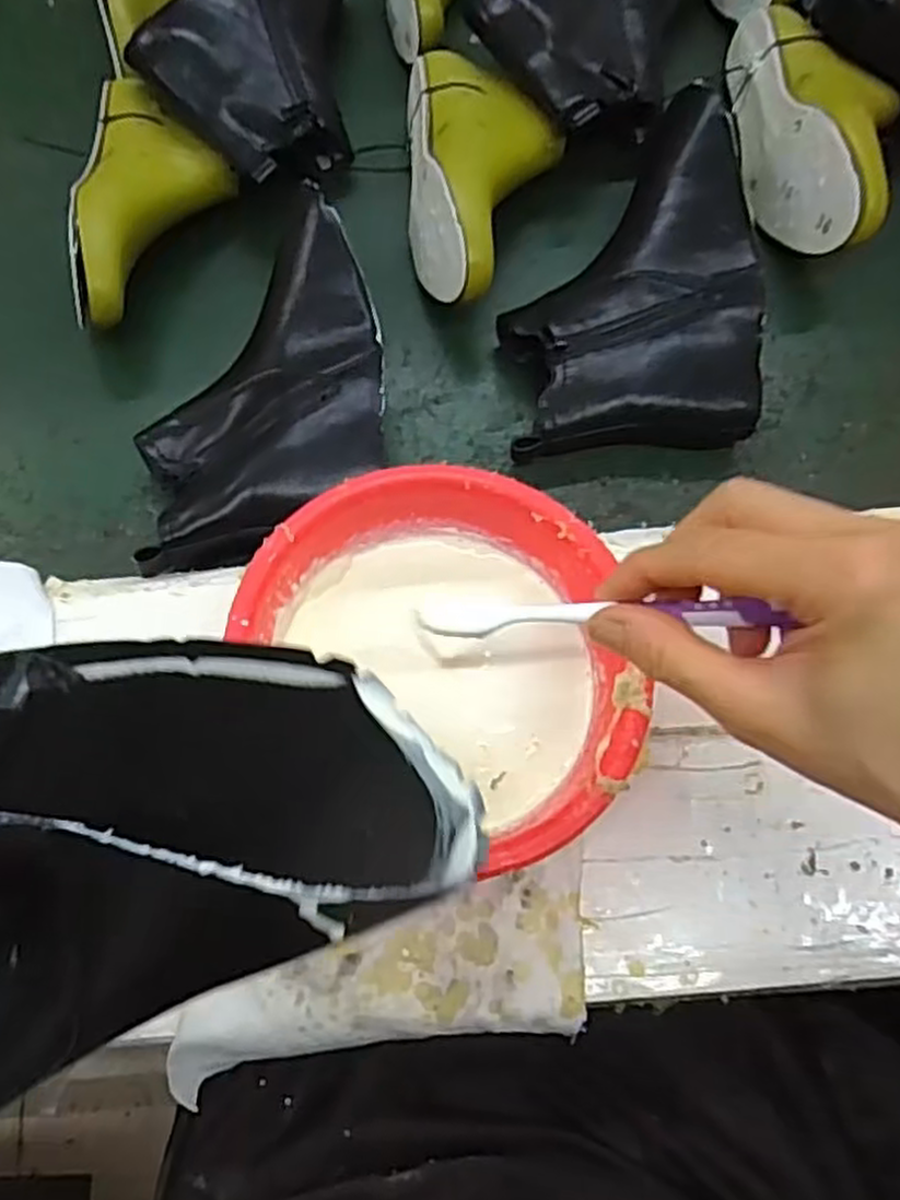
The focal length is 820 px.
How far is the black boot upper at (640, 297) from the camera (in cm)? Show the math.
Edges: (697, 80), (697, 450)
True size ≈ 24.5 cm
Size in the image = 450 - 80 = 370 px
Distance = focal length * true size / size in the image = 820 * 24.5 / 370 = 54.3 cm
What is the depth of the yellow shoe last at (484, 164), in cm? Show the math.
Edges: (449, 49), (449, 304)
True size ≈ 17.9 cm
Size in the image = 304 - 49 = 255 px
Distance = focal length * true size / size in the image = 820 * 17.9 / 255 = 57.6 cm
